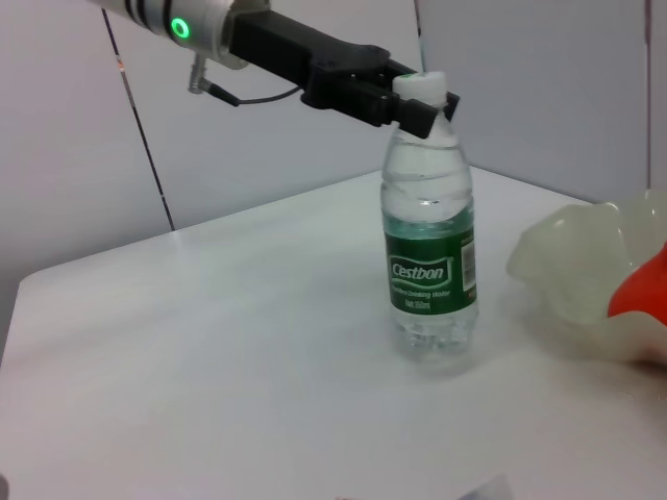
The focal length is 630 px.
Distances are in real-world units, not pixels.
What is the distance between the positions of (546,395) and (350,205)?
452 mm

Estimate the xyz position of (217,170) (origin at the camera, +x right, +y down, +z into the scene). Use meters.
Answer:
(-0.166, -0.109, 0.850)

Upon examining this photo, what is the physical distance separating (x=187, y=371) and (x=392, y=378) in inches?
6.67

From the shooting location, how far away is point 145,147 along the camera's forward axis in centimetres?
81.0

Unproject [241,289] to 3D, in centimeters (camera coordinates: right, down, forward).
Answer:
(-9.9, 3.8, 62.9)

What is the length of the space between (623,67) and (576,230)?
0.180 meters

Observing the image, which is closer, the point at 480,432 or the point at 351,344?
the point at 480,432

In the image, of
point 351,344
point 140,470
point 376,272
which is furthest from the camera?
point 376,272

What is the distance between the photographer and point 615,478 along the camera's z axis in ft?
1.066

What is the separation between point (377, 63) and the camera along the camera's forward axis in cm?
40.6

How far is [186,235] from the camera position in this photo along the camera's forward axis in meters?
0.813

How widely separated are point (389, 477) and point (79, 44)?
2.072 ft

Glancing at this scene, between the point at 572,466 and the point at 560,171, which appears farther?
the point at 560,171

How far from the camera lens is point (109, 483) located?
0.394 m

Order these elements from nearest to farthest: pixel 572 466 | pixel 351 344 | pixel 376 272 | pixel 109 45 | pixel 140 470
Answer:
pixel 572 466 < pixel 140 470 < pixel 351 344 < pixel 376 272 < pixel 109 45

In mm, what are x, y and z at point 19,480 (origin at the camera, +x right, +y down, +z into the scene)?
(-209, 149, 413)

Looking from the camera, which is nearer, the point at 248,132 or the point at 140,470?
the point at 140,470

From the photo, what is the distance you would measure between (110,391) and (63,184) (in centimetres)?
38.6

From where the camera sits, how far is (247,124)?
2.763ft

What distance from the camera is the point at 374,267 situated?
2.029ft

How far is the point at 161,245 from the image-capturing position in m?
0.800

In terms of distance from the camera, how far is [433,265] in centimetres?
42.1

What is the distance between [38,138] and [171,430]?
0.484 meters
